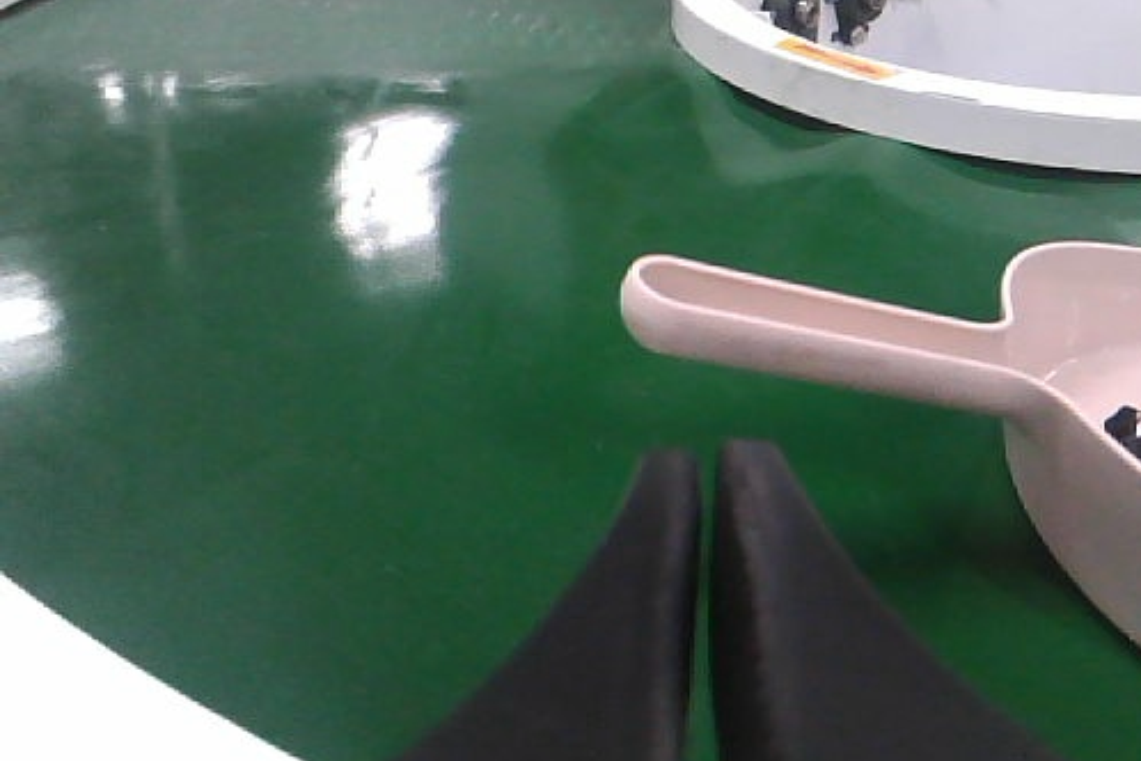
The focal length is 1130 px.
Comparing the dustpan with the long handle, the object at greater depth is the dustpan.
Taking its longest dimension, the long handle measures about 0.12 metres.
